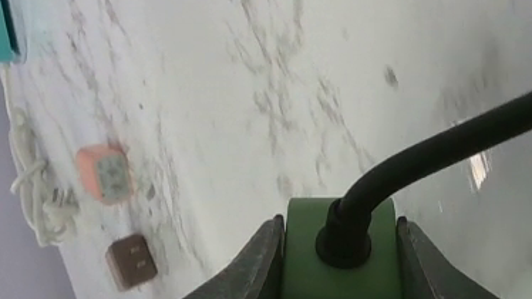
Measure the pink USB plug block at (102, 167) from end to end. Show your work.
Actual span ≈ 5.0 cm
Edges: (96, 145), (114, 204)
Span in the image = √((114 - 96)² + (204 - 145)²) = 62 px
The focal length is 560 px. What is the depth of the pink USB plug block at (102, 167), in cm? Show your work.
Depth = focal length × actual span / span in the image = 560 × 5.0 / 62 = 45.2 cm
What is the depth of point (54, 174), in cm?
66.8
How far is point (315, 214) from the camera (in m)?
0.136
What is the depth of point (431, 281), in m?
0.101
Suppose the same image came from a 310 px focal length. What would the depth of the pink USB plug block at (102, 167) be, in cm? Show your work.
Depth = focal length × actual span / span in the image = 310 × 5.0 / 62 = 25.0 cm
